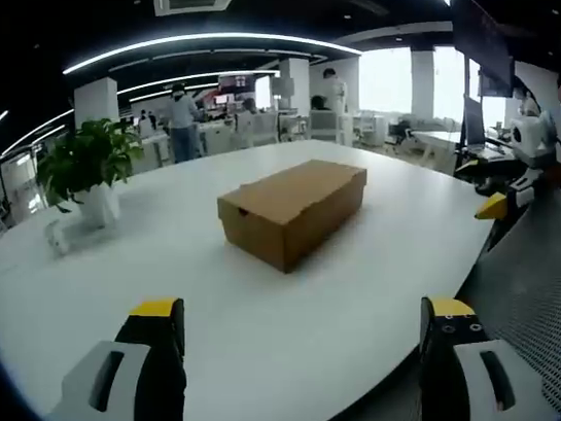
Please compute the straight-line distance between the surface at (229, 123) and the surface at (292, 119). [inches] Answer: They're about 54.0 inches apart.
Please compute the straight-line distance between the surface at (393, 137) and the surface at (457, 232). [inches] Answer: They're about 180.5 inches apart.
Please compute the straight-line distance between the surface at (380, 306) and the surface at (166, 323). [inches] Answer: They're about 10.3 inches apart.
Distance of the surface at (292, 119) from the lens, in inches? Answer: The surface at (292, 119) sits about 162.9 inches away.
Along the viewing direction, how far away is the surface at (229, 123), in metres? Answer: Maybe 3.425 metres.
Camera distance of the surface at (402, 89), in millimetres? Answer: It's about 4042 millimetres away.
